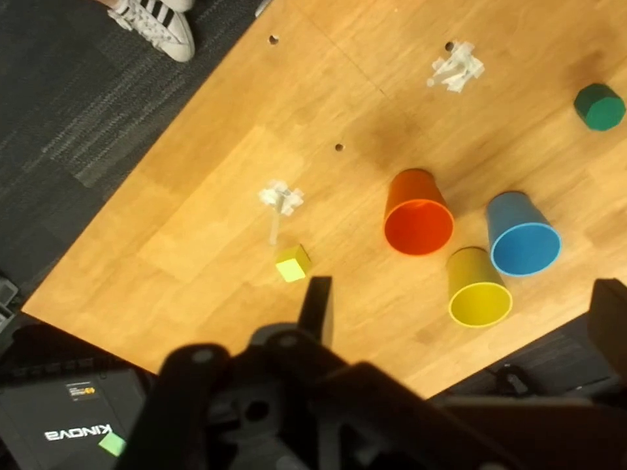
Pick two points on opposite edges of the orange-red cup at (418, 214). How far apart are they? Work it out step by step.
Actual size: about 10.1 cm
Endpoints: (418, 169), (418, 255)
Size in the image = 255 - 169 = 86 px
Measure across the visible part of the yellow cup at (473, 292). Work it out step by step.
Actual size: about 10.2 cm
Endpoints: (452, 254), (491, 324)
Size in the image = sqrt((491 - 452)^2 + (324 - 254)^2) = 80 px
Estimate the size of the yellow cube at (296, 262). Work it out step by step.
Actual size: about 4.2 cm
Endpoints: (279, 271), (308, 257)
Size in the image = sqrt((308 - 279)^2 + (271 - 257)^2) = 32 px
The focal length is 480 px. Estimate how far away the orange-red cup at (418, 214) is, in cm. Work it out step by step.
Distance = focal length * actual size / size in the image = 480 * 10.1 / 86 = 56.4 cm
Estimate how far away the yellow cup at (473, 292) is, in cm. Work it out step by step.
Distance = focal length * actual size / size in the image = 480 * 10.2 / 80 = 61.2 cm
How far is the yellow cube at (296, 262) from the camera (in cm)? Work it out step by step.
Distance = focal length * actual size / size in the image = 480 * 4.2 / 32 = 63.0 cm
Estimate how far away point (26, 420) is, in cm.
156.0
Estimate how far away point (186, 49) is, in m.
1.07
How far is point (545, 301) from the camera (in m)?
0.70
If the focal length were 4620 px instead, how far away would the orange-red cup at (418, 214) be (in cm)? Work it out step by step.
Distance = focal length * actual size / size in the image = 4620 * 10.1 / 86 = 542.6 cm
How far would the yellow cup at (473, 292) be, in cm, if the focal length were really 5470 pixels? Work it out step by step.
Distance = focal length * actual size / size in the image = 5470 * 10.2 / 80 = 697.4 cm
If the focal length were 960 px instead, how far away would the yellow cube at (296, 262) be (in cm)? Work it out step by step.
Distance = focal length * actual size / size in the image = 960 * 4.2 / 32 = 126.0 cm
